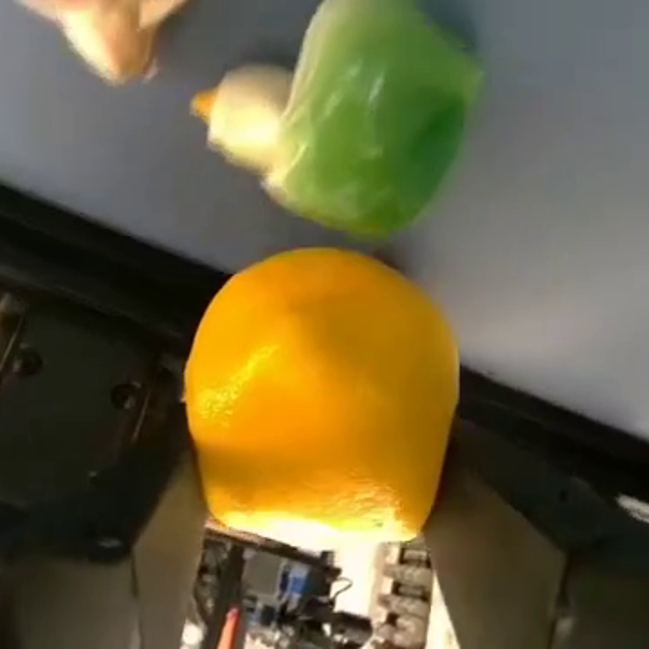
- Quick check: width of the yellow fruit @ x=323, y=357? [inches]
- Around 1.6 inches, I'd say.
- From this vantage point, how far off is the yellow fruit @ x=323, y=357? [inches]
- Close to 3.2 inches.
